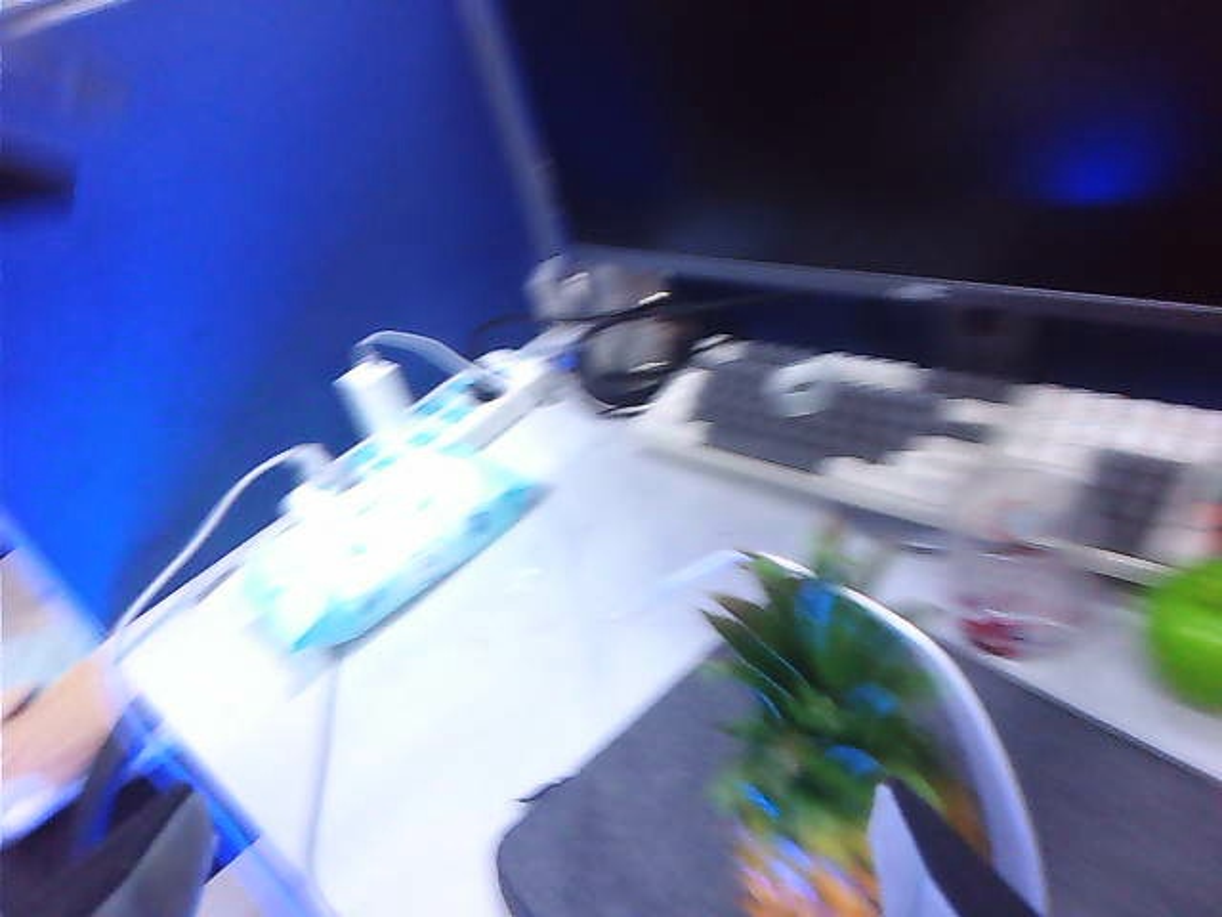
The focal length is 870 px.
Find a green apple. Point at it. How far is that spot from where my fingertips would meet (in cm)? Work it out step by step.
Where the fingertips would meet: at (540, 793), depth: about 9.6 cm
Green apple: at (1186, 602), depth: about 45.8 cm
Forward = object depth - fingertip depth = 45.8 - 9.6 = 36.2 cm
Right of the fingertips: about 30.6 cm
Down from the fingertips: about 4.0 cm
Total distance = sqrt(forward^2 + right^2 + down^2) = sqrt(36.2^2 + 30.6^2 + 4.0^2) = 47.6 cm
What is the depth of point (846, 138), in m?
0.518
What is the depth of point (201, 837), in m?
0.085
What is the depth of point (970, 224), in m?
0.499
